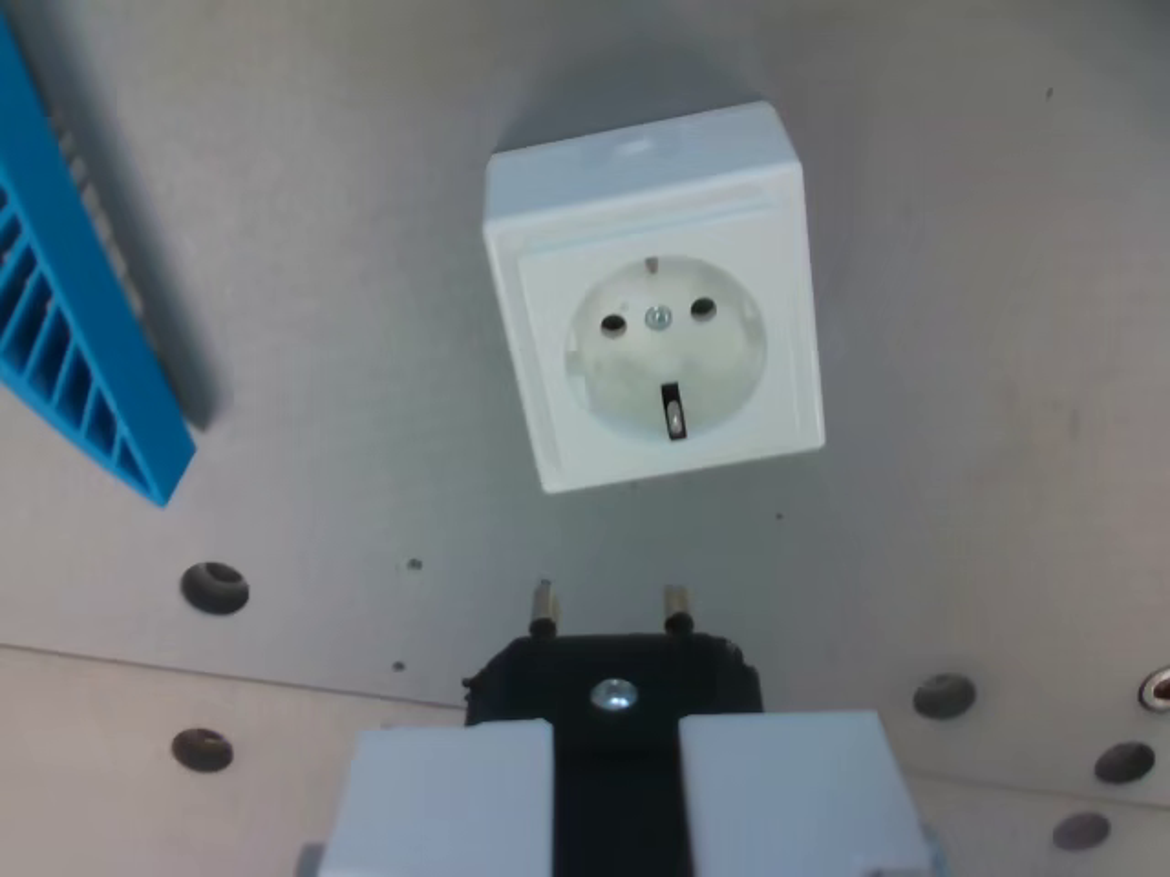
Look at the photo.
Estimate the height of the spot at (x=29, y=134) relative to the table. 1.9 centimeters
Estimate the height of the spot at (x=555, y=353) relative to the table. 5.1 centimeters
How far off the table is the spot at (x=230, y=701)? 0.0 centimeters
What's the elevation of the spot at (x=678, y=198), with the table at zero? 4.7 centimeters
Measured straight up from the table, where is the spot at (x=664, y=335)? 3.4 centimeters
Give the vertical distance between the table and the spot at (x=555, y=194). 3.8 centimeters
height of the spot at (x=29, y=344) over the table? 2.5 centimeters
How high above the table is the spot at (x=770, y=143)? 3.2 centimeters
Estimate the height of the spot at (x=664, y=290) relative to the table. 3.6 centimeters
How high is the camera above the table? 25.1 centimeters
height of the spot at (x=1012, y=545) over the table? 0.0 centimeters
